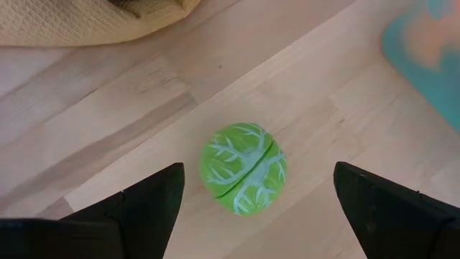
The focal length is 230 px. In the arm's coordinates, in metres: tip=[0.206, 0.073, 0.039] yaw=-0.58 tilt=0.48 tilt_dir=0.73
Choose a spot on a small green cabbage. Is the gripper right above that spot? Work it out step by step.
Small green cabbage: pixel (243, 168)
Going straight down, the gripper lands at: (250, 171)
Offset right in the image ≈ -0.003 m
Offset up in the image ≈ 0.001 m
Image right, in the arm's axes = (cos(yaw), sin(yaw)) = (cos(-0.58), sin(-0.58)) = (0.836, -0.548)
Image up, in the arm's axes = (-sin(yaw), cos(yaw)) = (0.548, 0.836)
Move = offset right · image right + offset up · image up = -0.003 · (0.836, -0.548) + 0.001 · (0.548, 0.836) = (-0.002, 0.002) m
New position = tip + move = (0.206, 0.073) + (-0.002, 0.002) = (0.204, 0.075) m
Distance to move = √((-0.002)² + 0.002²) = 0.003 m
Lined up (within 0.02 m)? 0.003 < 0.02, so yes
